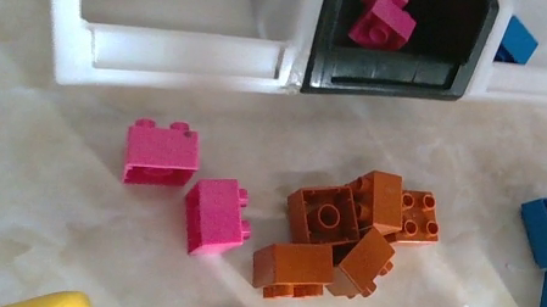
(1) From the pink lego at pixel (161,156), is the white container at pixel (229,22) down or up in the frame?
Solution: Up.
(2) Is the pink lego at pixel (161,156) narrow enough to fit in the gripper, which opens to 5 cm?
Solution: Yes.
